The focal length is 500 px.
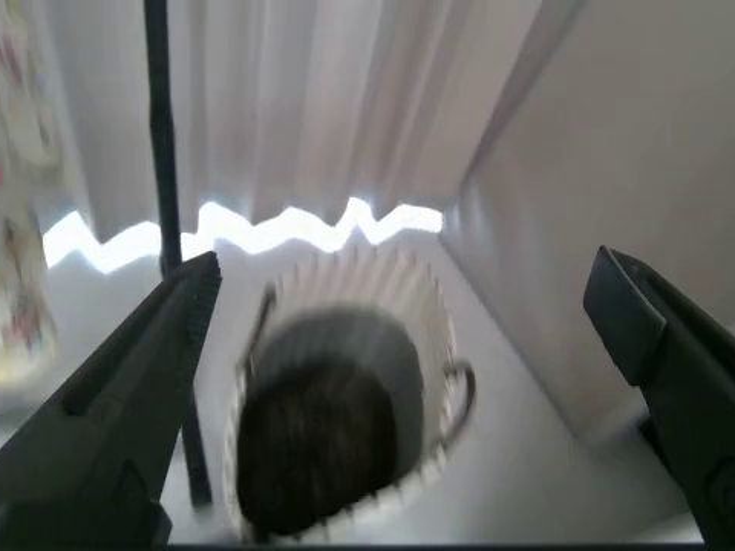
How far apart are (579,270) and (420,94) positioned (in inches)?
23.50

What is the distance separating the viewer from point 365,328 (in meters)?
0.99

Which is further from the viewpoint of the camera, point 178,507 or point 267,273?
point 267,273

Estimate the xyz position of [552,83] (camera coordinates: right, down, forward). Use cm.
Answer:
(46.3, -48.2, 123.1)

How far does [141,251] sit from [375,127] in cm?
69.3

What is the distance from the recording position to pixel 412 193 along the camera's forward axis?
1.51 metres

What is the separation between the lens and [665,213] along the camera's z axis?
3.441ft

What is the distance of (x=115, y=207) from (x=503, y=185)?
103.2 cm

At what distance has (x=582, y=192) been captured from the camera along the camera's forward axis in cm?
121.1

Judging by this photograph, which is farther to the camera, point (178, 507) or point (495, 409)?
point (495, 409)

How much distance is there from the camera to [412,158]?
139.3cm

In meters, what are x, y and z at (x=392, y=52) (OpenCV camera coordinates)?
(0.057, -0.501, 1.107)

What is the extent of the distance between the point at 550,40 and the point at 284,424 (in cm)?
109.9

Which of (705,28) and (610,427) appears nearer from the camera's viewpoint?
(705,28)

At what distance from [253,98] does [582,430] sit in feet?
3.87

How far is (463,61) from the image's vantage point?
1.19 metres

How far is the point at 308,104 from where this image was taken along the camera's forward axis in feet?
3.77

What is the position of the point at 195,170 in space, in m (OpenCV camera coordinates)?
(-0.415, -0.254, 1.190)

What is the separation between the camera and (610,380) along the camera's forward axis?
1216mm

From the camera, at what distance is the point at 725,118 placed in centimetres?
92.1

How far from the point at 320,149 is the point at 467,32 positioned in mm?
444
